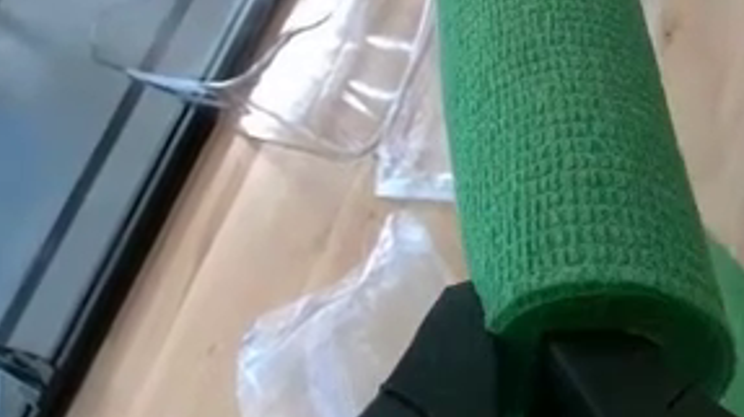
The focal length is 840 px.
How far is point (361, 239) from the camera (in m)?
0.469
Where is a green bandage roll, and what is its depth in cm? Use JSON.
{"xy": [574, 192], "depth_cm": 9.9}
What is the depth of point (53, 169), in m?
2.275
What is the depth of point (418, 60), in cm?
50.2
